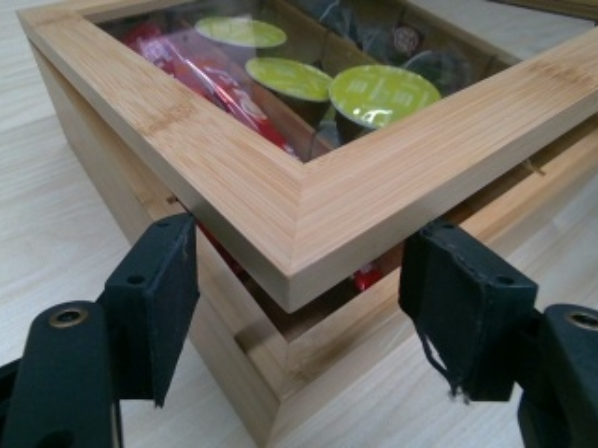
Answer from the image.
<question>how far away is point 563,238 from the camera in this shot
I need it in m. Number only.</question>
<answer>0.26</answer>
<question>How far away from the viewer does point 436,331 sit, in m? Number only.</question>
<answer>0.09</answer>
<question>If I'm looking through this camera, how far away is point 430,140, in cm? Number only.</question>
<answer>11</answer>
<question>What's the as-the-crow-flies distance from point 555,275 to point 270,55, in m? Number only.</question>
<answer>0.21</answer>
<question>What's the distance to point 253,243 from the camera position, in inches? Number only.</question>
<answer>3</answer>
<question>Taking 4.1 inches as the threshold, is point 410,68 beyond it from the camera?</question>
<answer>Yes.</answer>
